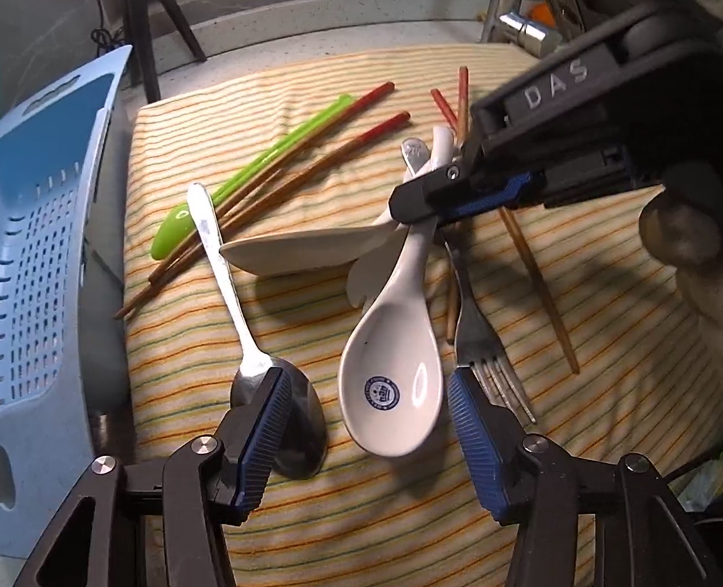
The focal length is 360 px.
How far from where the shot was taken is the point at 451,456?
0.133 m

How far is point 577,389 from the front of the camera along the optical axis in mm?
144

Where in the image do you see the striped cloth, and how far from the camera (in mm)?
[377, 537], 117 mm

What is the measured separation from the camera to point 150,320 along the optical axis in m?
0.159

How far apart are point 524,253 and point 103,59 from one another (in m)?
0.383

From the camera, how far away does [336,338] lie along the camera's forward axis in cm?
15.7

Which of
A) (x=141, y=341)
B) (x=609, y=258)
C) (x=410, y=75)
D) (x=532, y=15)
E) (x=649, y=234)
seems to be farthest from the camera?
(x=532, y=15)

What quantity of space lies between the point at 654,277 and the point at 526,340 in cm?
11.1

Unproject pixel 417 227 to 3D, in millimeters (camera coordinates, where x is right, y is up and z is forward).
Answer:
(25, 29, 157)

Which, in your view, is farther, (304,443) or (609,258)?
(609,258)

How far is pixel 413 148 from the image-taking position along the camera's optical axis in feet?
0.692

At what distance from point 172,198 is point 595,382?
25.3 centimetres

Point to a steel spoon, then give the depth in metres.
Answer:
[254,349], 0.145 metres

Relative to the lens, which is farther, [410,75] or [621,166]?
[410,75]

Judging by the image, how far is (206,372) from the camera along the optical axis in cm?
14.4

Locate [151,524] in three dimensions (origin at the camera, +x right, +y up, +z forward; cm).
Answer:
(-10.1, -11.1, 12.5)

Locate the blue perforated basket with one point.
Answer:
(14, 268)

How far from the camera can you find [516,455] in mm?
73

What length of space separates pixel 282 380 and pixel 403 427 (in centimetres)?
5.0

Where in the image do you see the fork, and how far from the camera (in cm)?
[479, 338], 15.6 cm

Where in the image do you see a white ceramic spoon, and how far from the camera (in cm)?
(395, 373), 13.8 cm

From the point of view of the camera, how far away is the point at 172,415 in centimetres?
13.6
